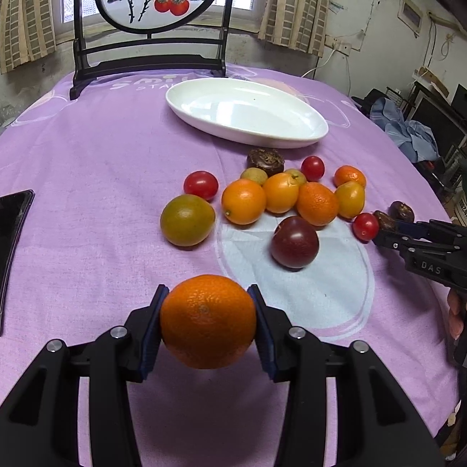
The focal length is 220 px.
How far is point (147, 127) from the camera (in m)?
0.265
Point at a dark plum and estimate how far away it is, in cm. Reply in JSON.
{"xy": [295, 243], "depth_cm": 14.7}
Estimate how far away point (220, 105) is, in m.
0.324
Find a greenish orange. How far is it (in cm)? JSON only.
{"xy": [187, 220], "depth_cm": 14.9}
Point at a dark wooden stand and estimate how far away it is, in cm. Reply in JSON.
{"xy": [152, 62], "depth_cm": 38.6}
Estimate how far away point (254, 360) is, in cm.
12.5
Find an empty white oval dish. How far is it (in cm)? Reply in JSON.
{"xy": [246, 111], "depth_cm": 31.9}
